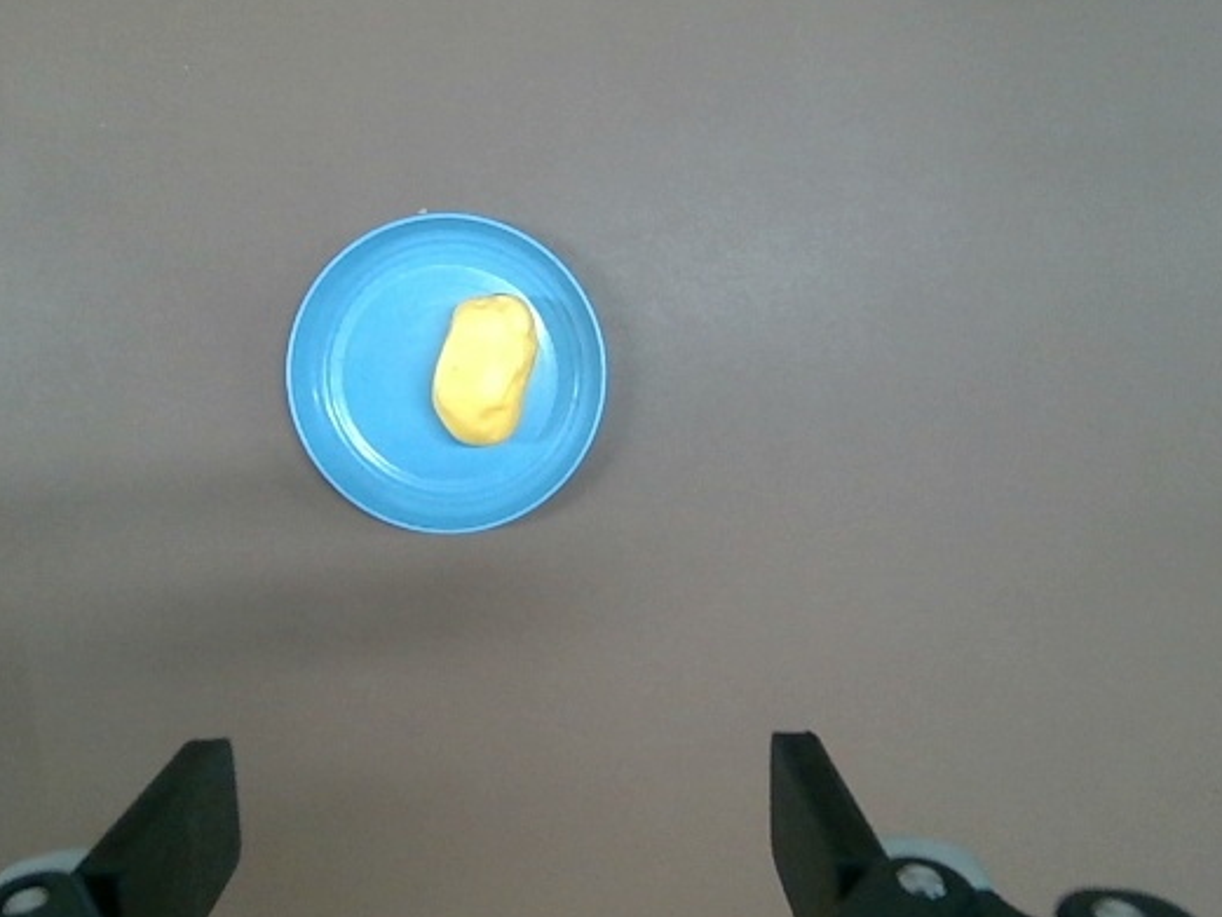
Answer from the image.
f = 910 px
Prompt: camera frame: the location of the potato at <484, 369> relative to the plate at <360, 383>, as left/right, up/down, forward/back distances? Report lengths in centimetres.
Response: right 8.2, up 0.7 and back 2.9

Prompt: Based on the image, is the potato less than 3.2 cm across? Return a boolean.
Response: false

